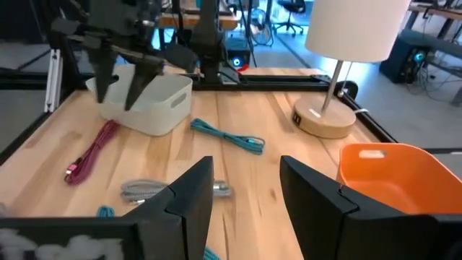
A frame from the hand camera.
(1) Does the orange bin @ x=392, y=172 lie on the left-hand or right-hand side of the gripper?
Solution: right
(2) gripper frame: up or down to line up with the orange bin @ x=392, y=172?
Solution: down
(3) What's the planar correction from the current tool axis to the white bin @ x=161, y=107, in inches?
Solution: 5.5 to the left, then 2.5 down
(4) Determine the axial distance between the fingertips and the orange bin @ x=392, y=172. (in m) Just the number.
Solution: 0.243
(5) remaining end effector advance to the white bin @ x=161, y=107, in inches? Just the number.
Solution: 13.0
